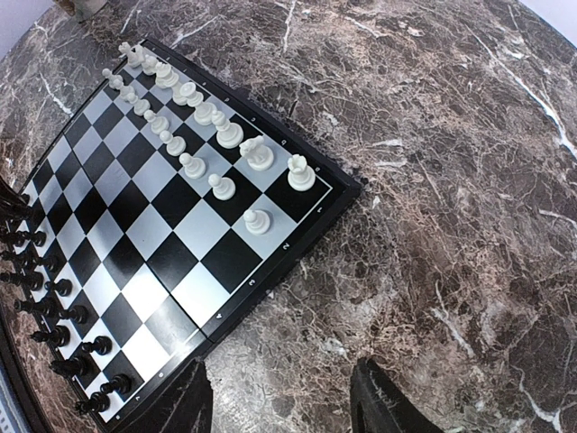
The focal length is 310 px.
State the distance between the gripper fingertips and the black pawn near (101, 346). (in m) Answer in JSON.
=> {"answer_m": 0.180}
How far away along the pointing direction is the board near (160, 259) from the gripper fingertips? (in m) Answer in JSON.
=> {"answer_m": 0.114}
Is the board located on the left relative to the gripper in this image? Answer in JSON.
=> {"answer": true}
